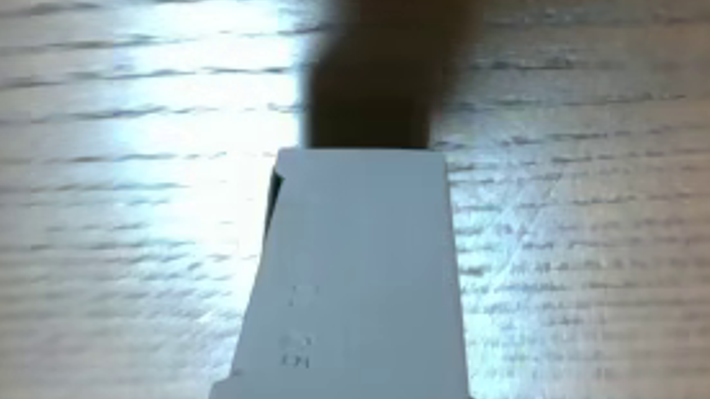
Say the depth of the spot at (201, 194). 12 cm
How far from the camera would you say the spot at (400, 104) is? 11 cm
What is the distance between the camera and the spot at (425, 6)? 10 cm
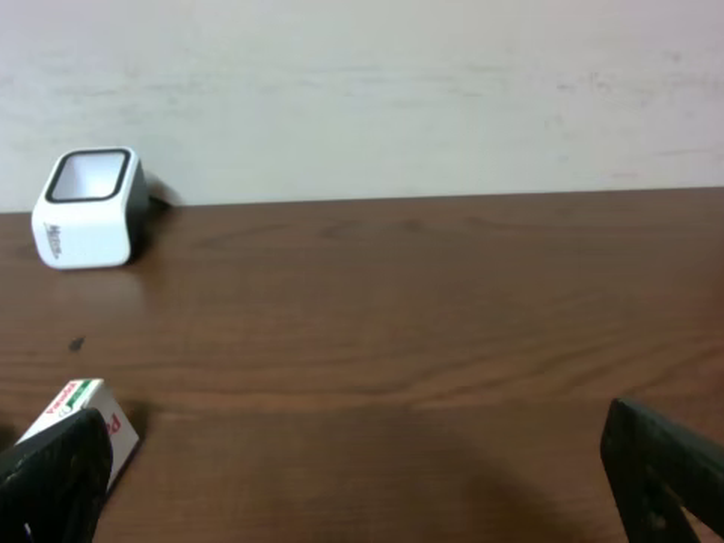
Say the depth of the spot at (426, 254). 50 cm
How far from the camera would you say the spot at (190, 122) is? 56 cm
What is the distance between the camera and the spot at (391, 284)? 45 cm
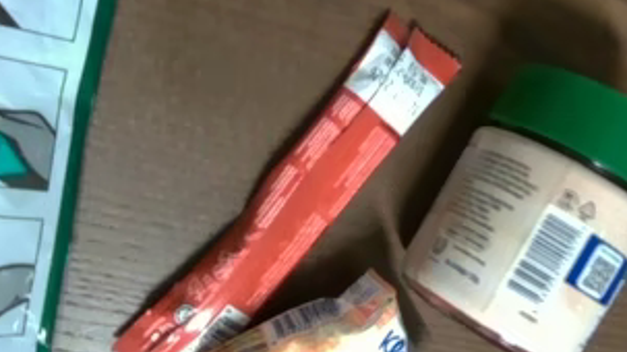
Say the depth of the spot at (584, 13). 26 cm
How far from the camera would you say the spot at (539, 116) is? 21 cm
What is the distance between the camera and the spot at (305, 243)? 24 cm
